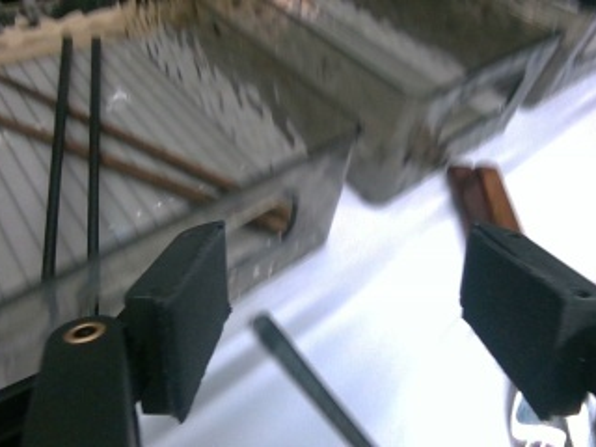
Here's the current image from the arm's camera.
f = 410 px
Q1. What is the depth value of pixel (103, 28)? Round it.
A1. Close to 31 centimeters.

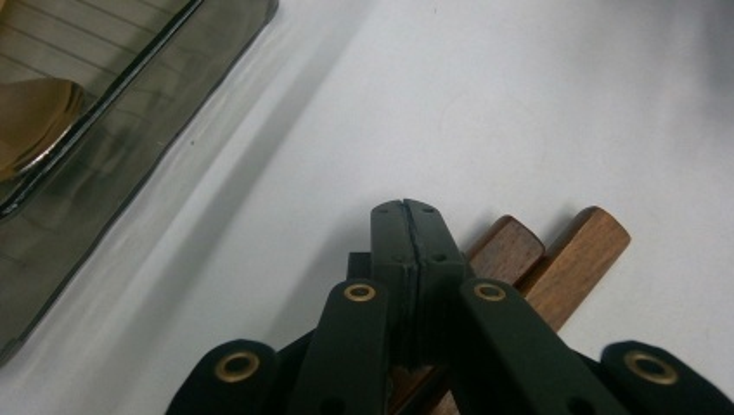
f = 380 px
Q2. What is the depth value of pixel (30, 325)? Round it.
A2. Close to 9 centimeters.

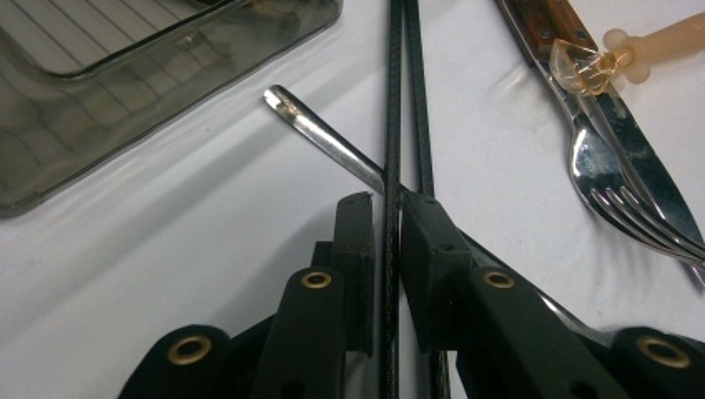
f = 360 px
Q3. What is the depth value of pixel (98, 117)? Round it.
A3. Close to 10 centimeters.

